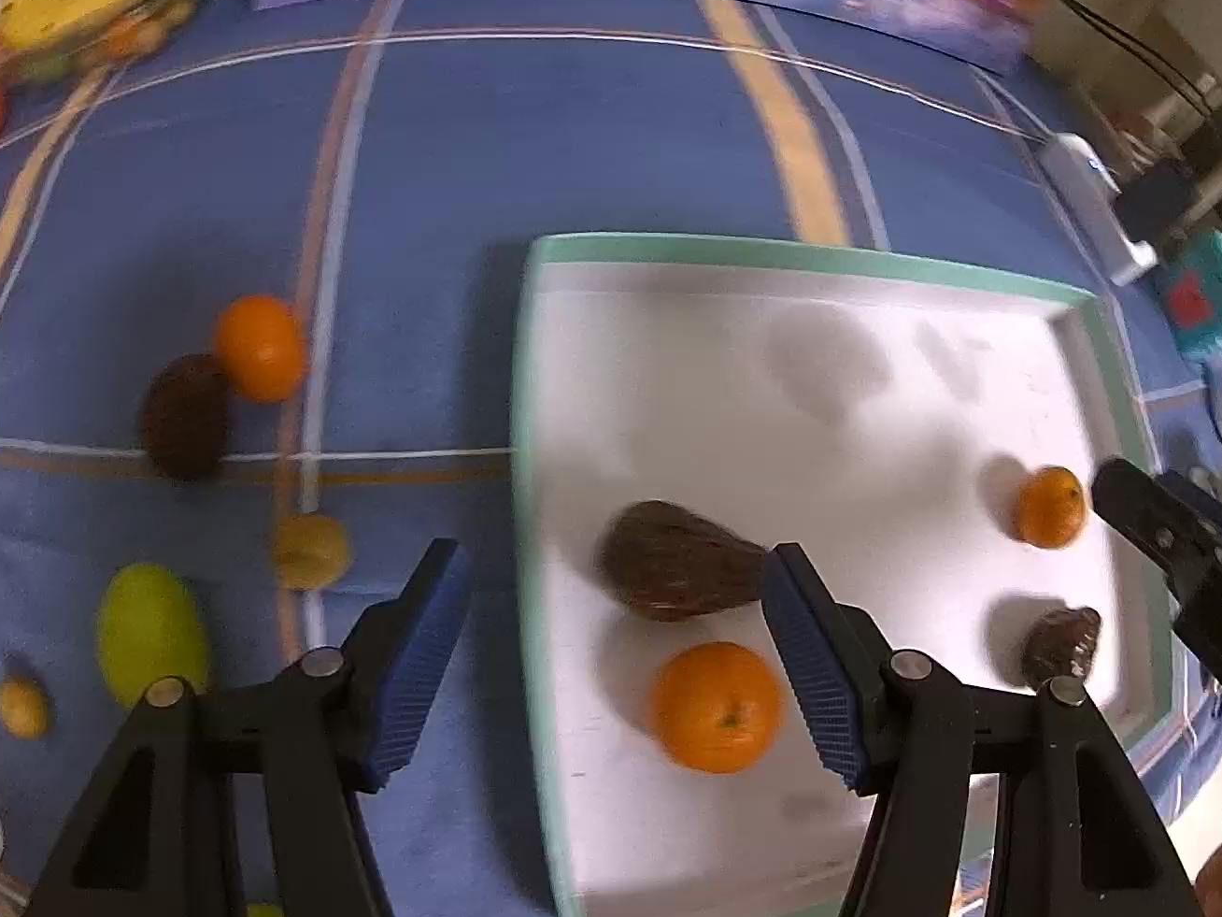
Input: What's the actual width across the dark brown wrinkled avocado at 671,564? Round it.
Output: 3 cm
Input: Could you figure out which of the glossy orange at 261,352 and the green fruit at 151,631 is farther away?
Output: The glossy orange
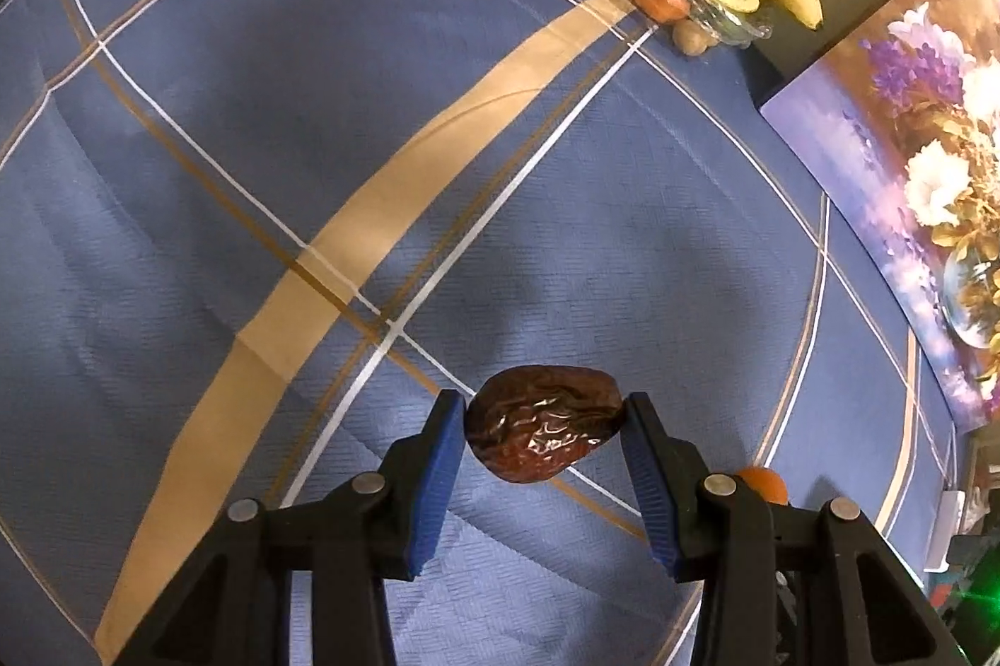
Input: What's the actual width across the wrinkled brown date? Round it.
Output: 4 cm
